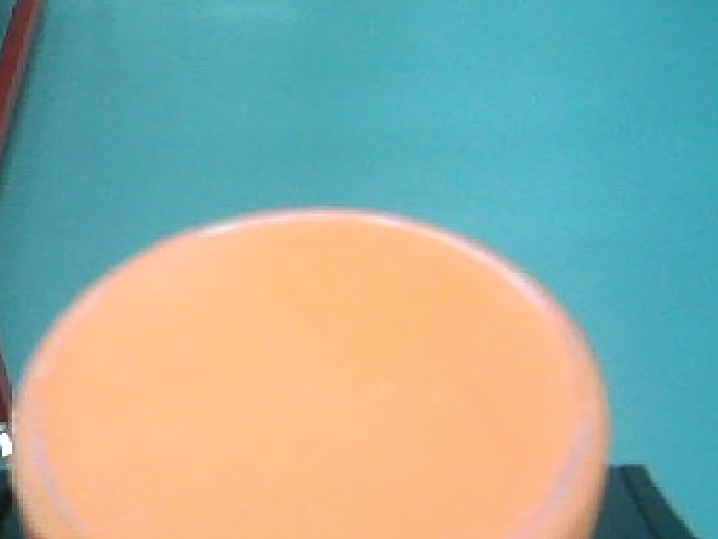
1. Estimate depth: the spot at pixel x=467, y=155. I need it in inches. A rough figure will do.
That's 75 in.
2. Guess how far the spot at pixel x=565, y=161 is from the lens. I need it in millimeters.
The camera is 1904 mm from the spot at pixel x=565, y=161.
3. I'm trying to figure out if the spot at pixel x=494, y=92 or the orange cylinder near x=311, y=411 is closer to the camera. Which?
Closer: the orange cylinder near x=311, y=411
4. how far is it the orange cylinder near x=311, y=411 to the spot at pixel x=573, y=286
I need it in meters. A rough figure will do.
Best guess: 1.61 m.
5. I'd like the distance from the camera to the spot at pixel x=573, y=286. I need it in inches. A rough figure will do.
About 66 in from the camera.
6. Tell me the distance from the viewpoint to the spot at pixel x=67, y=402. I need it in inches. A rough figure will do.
It's about 4 in away.
